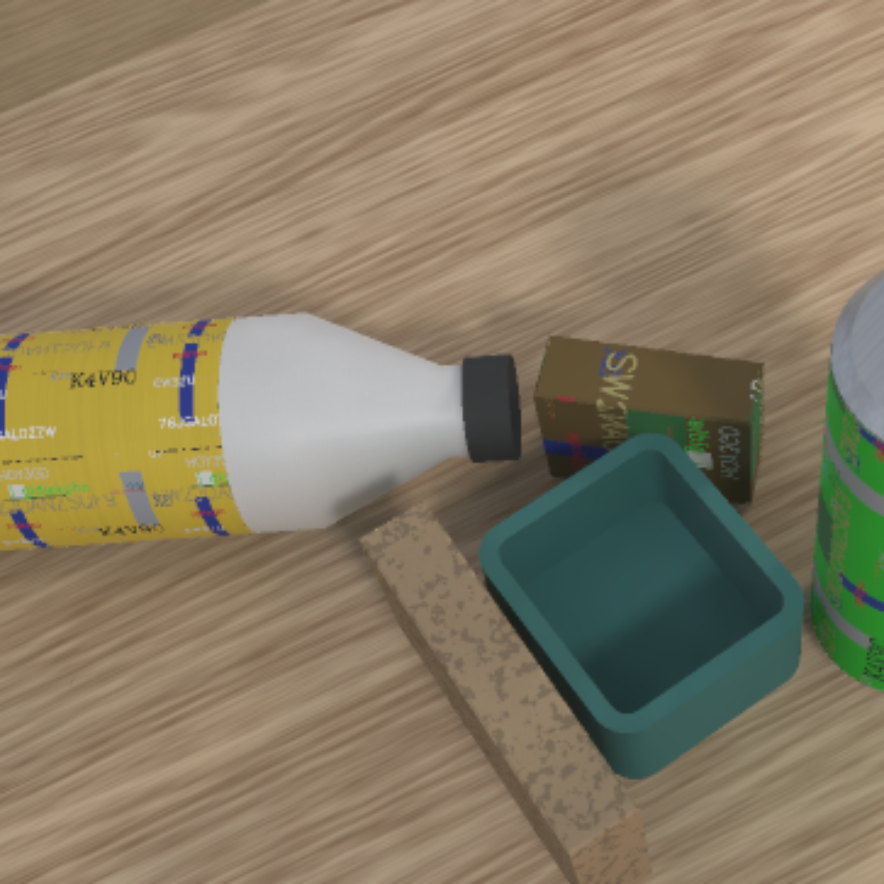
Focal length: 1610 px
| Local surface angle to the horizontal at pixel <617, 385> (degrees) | 0° |
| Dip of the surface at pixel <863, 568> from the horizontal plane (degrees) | 90° |
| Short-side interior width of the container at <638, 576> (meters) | 0.054 metres |
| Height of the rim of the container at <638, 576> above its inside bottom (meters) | 0.031 metres |
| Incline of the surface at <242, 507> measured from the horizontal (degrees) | 80° |
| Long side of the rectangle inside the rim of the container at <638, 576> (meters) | 0.061 metres |
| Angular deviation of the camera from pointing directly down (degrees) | 32° |
